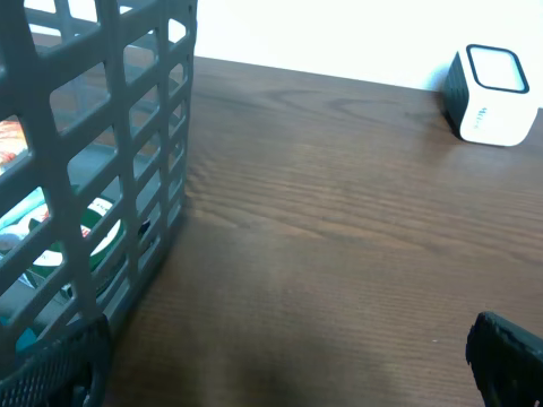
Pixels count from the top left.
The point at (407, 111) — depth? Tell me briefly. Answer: Close to 49.8 cm.
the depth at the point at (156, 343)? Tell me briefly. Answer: Close to 22.4 cm.
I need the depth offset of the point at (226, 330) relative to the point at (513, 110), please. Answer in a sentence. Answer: Depth difference is -18.6 cm.
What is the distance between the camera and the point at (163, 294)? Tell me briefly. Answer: Estimated at 25.0 cm.
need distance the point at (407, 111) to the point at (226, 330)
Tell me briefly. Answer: 40.0 cm or so.
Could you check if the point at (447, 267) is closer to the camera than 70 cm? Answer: Yes.
